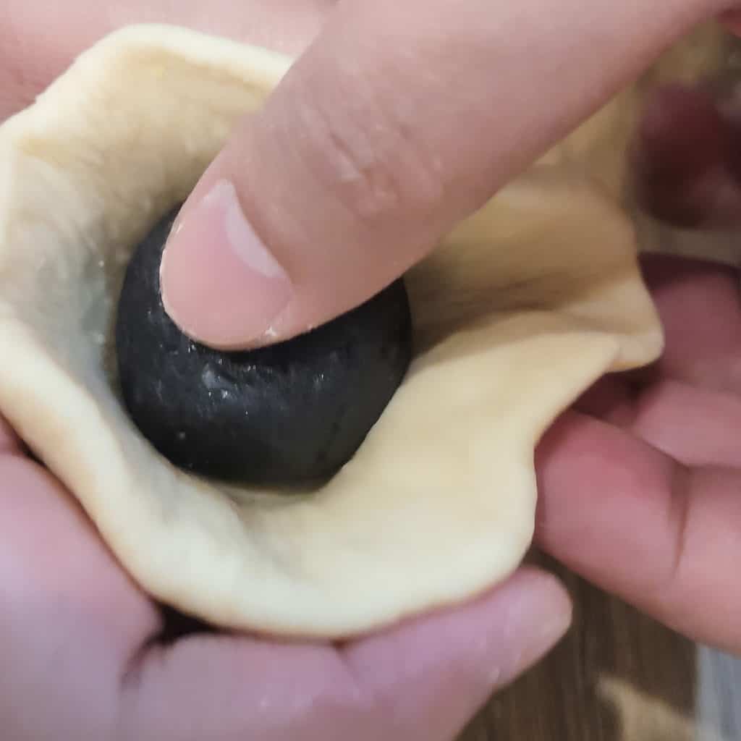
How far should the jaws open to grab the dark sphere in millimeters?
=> 30 mm
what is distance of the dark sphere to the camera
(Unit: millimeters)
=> 138 mm
